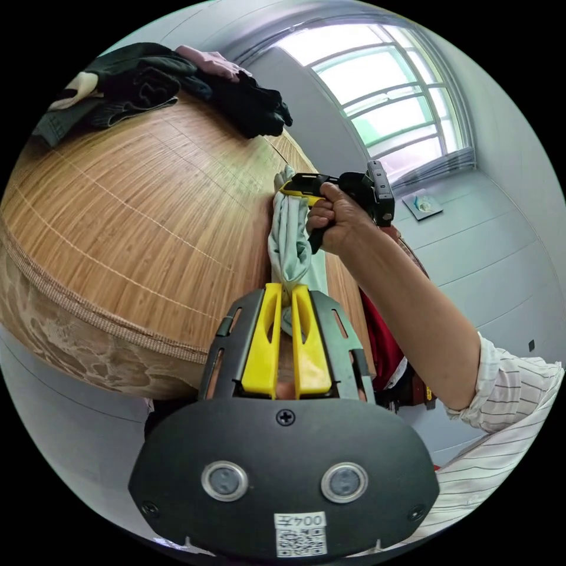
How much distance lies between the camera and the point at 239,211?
0.28 meters

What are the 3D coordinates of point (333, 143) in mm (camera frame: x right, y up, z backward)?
(716, 2127, -1829)

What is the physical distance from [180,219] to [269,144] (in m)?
0.71

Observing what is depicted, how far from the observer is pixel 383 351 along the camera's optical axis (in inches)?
34.74

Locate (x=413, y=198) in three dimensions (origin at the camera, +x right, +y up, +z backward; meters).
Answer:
(2.334, 1.618, -2.205)

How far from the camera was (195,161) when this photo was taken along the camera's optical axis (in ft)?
0.72

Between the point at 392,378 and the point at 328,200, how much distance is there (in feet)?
3.96

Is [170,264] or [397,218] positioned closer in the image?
[170,264]

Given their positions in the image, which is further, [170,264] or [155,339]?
[170,264]

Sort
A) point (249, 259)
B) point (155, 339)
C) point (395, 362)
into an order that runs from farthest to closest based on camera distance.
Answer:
point (395, 362) > point (249, 259) > point (155, 339)

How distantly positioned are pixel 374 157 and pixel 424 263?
192.7 cm

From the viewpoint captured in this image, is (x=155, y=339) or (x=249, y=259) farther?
(x=249, y=259)

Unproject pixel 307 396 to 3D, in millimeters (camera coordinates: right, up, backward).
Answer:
(10, -45, -61)

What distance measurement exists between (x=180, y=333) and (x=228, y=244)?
5.71 inches

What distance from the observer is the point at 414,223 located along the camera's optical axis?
212.9 centimetres

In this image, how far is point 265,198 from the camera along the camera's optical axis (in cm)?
38.0

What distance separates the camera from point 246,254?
259 millimetres

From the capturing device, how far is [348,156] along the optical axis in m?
1.98

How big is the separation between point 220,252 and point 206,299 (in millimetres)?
74

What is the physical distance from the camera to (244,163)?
1.184ft

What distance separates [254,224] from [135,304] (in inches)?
9.78

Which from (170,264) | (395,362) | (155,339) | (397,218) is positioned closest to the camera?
(155,339)

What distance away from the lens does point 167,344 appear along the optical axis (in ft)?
0.41
